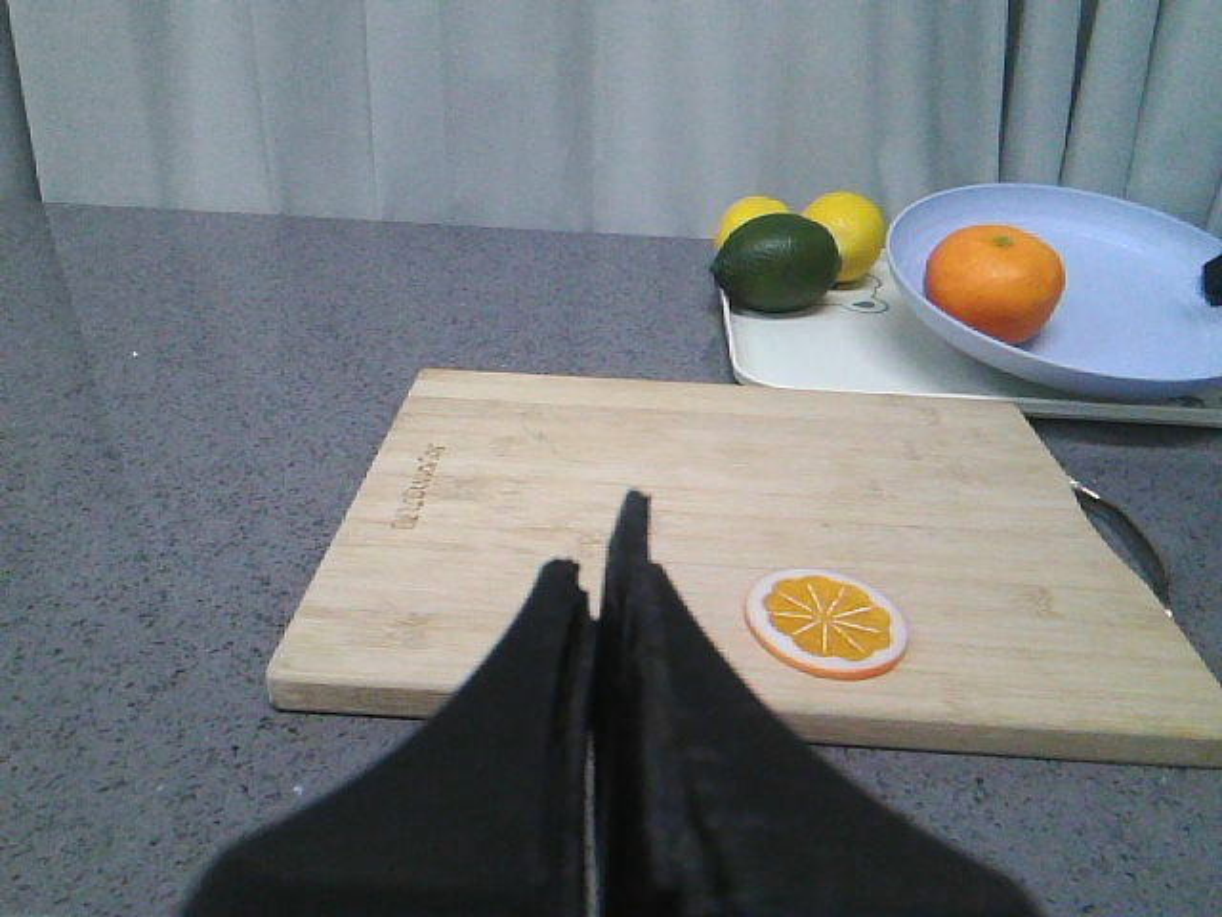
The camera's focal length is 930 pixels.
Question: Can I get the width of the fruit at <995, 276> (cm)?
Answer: 7.8 centimeters

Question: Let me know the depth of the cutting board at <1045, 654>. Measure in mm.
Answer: 338 millimeters

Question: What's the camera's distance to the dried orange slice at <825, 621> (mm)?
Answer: 343 millimeters

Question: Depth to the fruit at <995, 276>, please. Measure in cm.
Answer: 55.8 centimeters

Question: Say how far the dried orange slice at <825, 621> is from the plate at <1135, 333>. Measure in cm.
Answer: 39.0 centimeters

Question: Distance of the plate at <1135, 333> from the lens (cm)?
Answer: 60.7 centimeters

